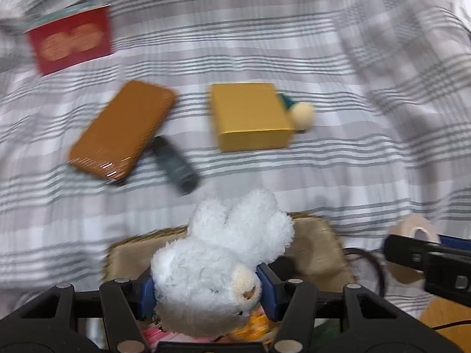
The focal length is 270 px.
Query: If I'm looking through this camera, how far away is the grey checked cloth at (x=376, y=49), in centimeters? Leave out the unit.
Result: 32.4
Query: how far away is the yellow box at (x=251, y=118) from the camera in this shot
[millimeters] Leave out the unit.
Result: 283
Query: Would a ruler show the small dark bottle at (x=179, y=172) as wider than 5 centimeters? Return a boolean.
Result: false
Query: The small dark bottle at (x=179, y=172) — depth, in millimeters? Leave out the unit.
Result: 254
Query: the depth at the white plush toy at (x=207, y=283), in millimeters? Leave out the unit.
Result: 115
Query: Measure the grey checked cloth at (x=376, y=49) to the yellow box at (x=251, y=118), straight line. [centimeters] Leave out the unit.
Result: 28.4
